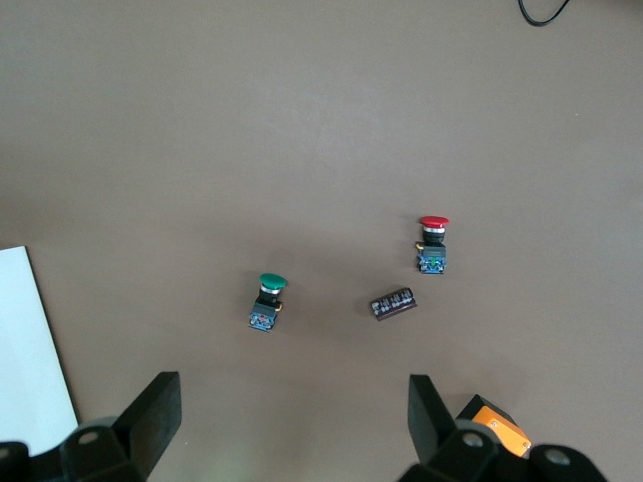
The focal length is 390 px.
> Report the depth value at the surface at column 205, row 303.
58.4cm
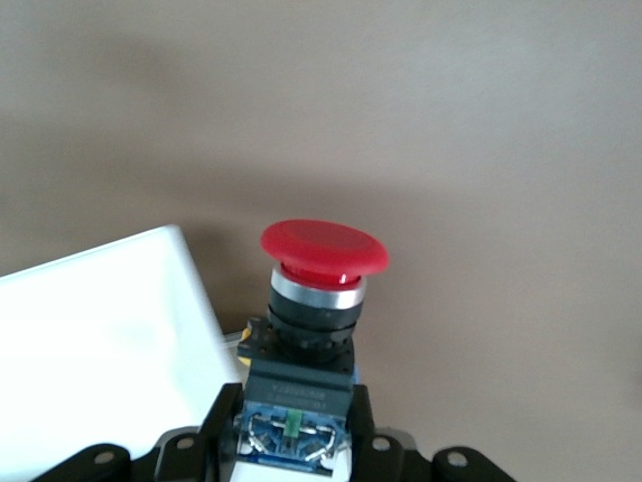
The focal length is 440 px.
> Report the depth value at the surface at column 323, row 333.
13.1cm
